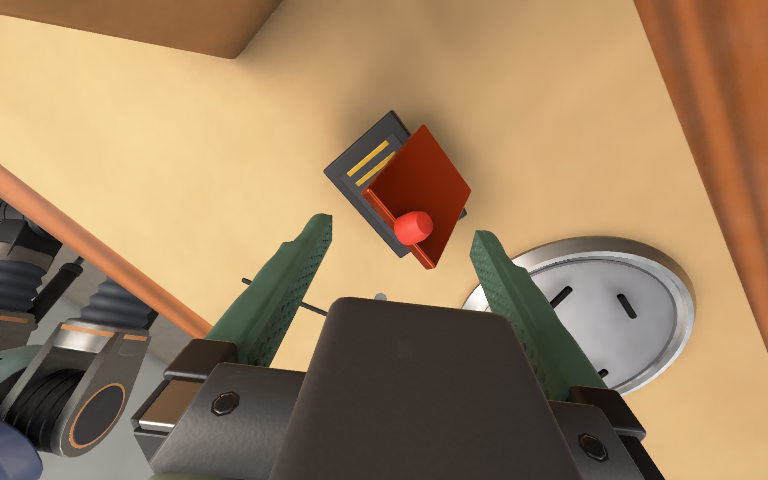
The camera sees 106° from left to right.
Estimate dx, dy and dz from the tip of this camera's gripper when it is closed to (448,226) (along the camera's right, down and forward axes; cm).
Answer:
(3.0, -0.6, 1.4)

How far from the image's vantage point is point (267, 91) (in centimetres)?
24.9

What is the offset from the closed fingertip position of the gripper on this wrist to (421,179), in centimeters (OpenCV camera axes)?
(1.2, -3.4, 0.8)

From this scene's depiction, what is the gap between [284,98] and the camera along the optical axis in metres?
0.250

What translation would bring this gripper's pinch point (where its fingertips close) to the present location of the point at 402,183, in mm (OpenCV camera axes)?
(0, -29, -4)

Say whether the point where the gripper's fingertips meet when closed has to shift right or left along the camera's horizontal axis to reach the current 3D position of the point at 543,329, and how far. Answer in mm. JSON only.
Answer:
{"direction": "right", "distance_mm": 41}

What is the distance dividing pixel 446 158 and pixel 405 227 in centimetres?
8.3

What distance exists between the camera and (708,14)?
0.211m

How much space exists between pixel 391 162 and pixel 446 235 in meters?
0.055

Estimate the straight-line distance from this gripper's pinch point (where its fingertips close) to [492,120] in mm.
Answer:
150

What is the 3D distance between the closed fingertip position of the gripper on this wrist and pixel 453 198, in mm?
51

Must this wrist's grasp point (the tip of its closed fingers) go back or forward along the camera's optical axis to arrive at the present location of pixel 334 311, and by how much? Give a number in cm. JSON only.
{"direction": "back", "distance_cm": 12.1}

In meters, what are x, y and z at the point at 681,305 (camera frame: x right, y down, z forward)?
(0.313, 0.069, 0.306)

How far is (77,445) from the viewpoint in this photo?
49.5cm

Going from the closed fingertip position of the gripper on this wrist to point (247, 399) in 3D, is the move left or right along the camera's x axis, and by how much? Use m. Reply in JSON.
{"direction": "left", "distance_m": 0.036}

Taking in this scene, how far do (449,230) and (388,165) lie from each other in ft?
0.184

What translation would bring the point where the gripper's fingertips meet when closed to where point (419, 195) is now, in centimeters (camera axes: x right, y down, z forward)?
(1.0, -2.3, 0.3)

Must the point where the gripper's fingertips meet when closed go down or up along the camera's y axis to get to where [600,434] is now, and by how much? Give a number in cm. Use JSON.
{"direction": "down", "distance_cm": 3.9}

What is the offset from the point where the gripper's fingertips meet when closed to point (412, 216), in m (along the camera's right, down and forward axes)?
(0.004, -0.009, -0.025)

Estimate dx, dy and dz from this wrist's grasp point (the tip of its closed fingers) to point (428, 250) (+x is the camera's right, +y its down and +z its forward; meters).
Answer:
(0.015, 0.009, -0.004)
